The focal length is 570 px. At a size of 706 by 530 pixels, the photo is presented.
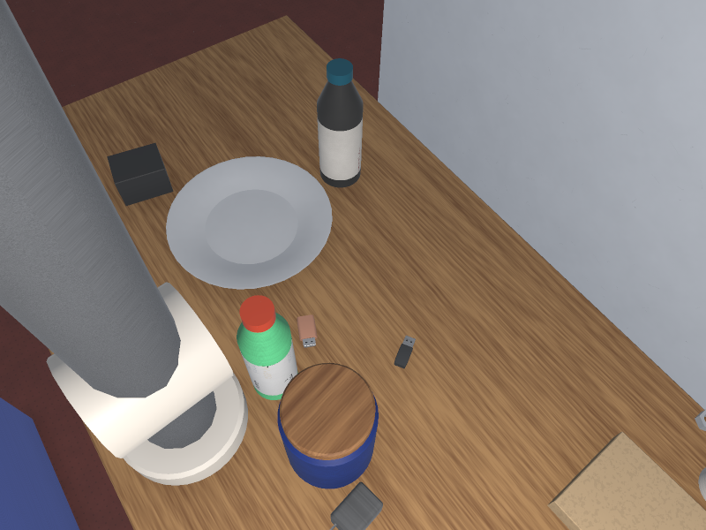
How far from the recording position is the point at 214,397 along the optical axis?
575mm

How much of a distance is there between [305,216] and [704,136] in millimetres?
502

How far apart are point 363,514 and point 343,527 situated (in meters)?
0.021

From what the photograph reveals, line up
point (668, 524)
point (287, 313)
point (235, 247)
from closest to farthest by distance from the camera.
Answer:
point (668, 524)
point (287, 313)
point (235, 247)

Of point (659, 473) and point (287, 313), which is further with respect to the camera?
point (287, 313)

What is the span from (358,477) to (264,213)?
0.350 m

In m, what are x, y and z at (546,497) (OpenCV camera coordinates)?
(0.191, 0.230, 0.563)

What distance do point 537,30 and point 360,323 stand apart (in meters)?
0.513

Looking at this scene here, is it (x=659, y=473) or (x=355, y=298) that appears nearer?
(x=659, y=473)

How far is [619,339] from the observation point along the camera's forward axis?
656 mm

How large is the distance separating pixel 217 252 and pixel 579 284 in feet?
2.202

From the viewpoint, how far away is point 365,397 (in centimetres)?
49.2

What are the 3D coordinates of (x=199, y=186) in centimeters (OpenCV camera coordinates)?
(-20.1, -10.2, 74.8)

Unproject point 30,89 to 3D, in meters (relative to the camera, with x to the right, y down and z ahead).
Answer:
(-0.119, -0.064, 0.210)

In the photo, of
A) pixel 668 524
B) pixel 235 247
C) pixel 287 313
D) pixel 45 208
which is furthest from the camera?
pixel 235 247

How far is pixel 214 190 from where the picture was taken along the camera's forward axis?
752 millimetres

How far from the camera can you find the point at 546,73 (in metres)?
0.857

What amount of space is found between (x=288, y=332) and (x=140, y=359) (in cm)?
16.9

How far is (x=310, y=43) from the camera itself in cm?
93.2

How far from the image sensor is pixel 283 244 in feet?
2.346

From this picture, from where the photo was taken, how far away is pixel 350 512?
518mm

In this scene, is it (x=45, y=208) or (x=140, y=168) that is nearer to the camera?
(x=45, y=208)

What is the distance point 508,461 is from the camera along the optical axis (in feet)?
1.907
